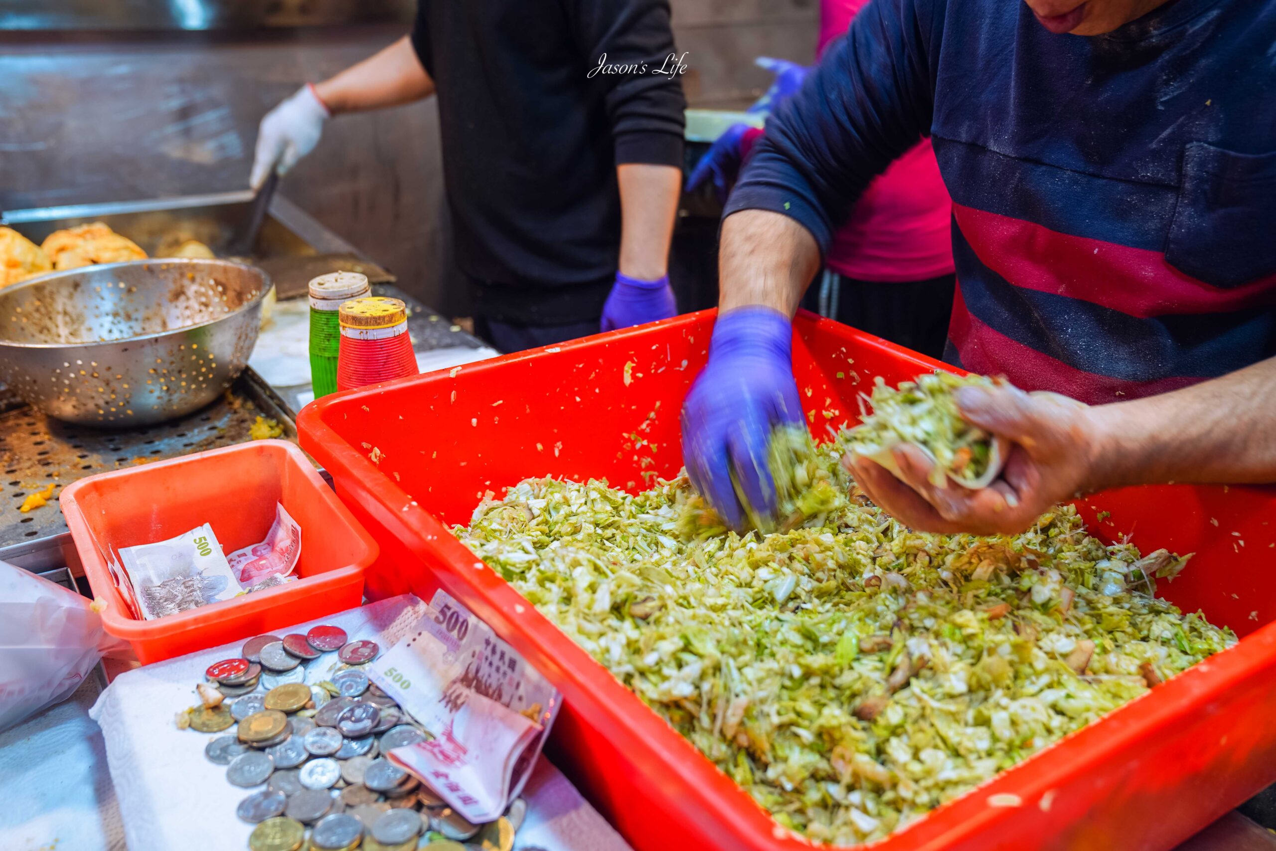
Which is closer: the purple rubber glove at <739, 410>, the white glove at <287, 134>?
The purple rubber glove.
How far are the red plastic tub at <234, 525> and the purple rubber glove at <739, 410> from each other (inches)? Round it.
About 16 in.
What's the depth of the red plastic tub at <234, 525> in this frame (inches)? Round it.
About 35 in.
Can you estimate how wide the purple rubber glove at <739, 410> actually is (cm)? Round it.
About 9 cm.
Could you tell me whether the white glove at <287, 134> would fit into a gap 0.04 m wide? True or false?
False.
